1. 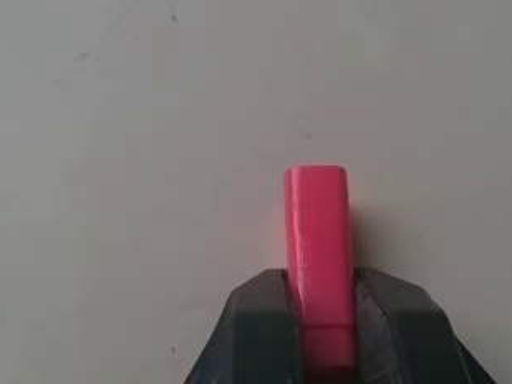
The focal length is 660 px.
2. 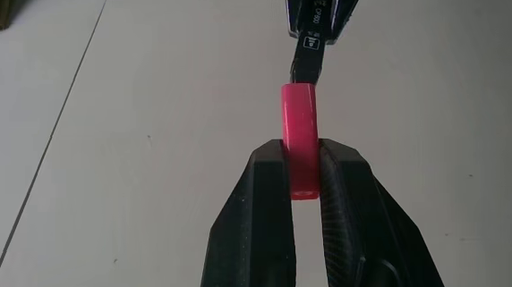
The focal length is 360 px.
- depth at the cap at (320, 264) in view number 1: 0.095 metres.
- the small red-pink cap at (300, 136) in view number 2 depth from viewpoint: 0.095 metres.
